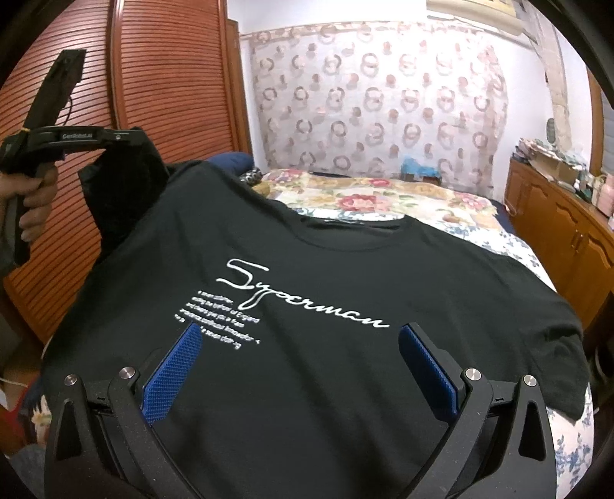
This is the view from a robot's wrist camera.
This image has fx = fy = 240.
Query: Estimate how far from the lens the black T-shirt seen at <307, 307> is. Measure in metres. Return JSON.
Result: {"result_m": 0.228}
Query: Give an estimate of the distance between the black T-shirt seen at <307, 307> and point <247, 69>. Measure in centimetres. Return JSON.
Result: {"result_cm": 242.5}
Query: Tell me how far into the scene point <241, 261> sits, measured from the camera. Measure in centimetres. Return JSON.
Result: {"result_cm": 29.1}
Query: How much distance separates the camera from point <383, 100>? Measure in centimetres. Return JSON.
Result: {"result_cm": 155.9}
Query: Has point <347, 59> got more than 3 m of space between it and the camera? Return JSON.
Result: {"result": false}
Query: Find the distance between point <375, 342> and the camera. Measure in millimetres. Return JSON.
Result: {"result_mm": 185}
